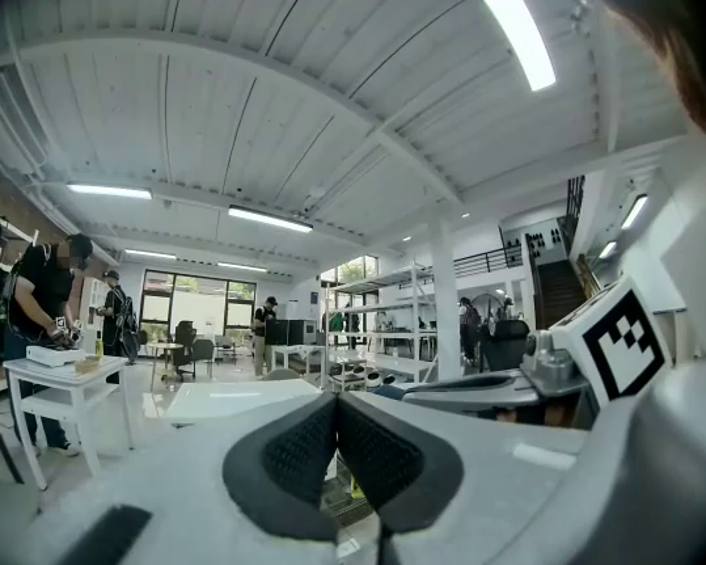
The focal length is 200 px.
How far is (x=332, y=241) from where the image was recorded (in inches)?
164.77

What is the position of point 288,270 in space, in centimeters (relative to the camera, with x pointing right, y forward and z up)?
(-169.0, 503.4, 32.4)

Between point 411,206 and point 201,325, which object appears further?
point 201,325

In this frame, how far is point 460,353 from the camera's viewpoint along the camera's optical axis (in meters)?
2.361

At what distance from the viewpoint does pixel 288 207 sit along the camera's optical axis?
2905mm

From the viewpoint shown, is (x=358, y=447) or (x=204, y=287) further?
(x=204, y=287)

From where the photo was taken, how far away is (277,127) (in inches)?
61.74

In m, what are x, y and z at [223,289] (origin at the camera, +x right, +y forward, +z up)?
(-3.231, 4.330, -0.138)

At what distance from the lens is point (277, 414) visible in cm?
7.2

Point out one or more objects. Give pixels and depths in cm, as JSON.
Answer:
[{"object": "oven", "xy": [292, 332], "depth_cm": 328.5}]

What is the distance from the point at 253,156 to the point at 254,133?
33.0 centimetres

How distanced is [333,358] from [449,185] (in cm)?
325.5

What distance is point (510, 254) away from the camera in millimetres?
6077

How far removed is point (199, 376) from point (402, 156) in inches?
193.62

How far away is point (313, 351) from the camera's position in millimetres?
3449

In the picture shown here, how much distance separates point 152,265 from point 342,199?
510.3 centimetres

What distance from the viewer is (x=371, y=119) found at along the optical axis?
1.448m

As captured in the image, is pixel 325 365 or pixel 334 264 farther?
pixel 334 264
